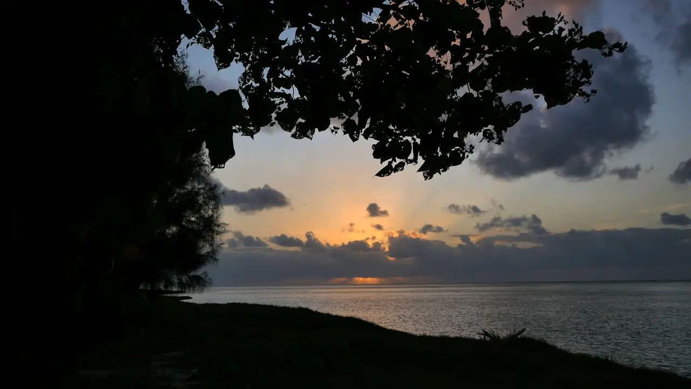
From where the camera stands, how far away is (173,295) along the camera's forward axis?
61875 mm

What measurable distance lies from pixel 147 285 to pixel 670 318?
68.5 m

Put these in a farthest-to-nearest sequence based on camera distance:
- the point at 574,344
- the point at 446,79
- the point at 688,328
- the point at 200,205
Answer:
the point at 688,328, the point at 574,344, the point at 200,205, the point at 446,79

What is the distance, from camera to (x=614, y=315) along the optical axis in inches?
2972

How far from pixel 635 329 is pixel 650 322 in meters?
10.2

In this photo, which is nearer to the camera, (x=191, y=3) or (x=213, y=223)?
(x=191, y=3)

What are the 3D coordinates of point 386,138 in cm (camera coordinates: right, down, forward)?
(42, -59, 538)

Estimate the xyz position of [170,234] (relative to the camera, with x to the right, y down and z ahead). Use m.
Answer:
(-11.85, 2.73, 35.12)

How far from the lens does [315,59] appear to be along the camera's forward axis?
515 centimetres

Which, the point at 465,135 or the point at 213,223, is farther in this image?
the point at 213,223

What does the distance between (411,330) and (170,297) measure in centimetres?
2483

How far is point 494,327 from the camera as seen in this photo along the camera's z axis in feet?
196

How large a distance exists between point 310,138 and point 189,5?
161 centimetres

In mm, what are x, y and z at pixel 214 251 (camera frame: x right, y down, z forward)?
(-9689, 4198, 38156)

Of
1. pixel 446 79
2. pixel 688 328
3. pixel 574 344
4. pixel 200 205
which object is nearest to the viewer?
pixel 446 79

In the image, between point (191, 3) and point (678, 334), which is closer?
point (191, 3)

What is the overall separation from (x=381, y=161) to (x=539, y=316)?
250 feet

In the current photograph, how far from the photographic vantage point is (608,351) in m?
39.1

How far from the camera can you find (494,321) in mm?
68312

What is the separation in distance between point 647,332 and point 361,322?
37161 mm

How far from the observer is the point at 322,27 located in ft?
16.5

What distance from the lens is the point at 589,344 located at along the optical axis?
42.7 meters

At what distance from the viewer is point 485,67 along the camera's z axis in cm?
489
